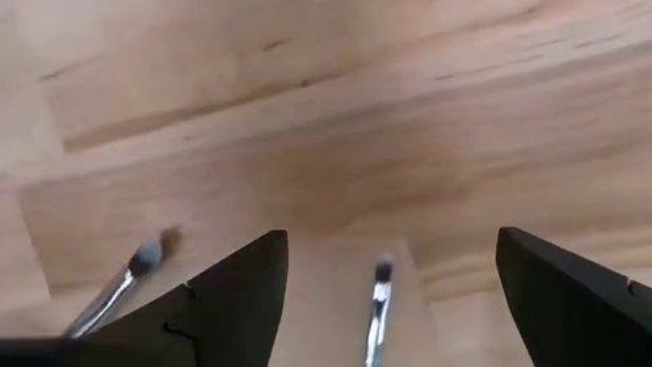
**Question:** distance the brush near [375, 327] and point [396, 236]
No need to be exact.
**Answer:** 1 inch

**Question:** What is the distance between the camera and point [32, 206]? No need to be exact.
**Answer:** 6 inches

**Question:** How far does the camera sit from point [518, 270]? No need to be exact.
**Answer:** 4 inches

**Question:** How distant is point [518, 270] from point [32, 206]? No need to be exact.
**Answer:** 6 inches

**Question:** Tell me the distance from the viewpoint to the brush near [375, 327]. No need to be exact.
**Answer:** 5 inches

**Question:** Which is closer to where the photo was taken from, point [592, 58] or point [53, 249]?
**Answer:** point [592, 58]

